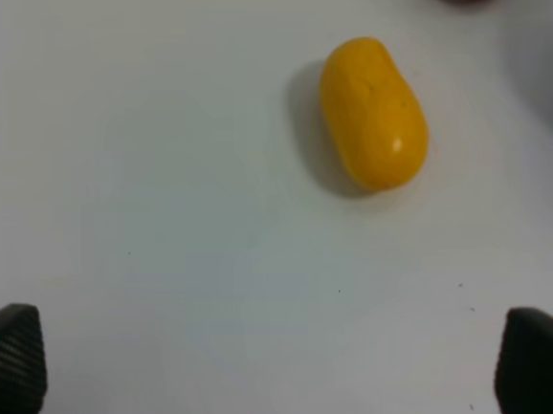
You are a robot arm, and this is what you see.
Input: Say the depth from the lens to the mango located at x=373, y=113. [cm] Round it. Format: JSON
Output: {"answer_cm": 36}
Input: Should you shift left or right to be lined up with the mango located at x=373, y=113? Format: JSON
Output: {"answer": "right"}
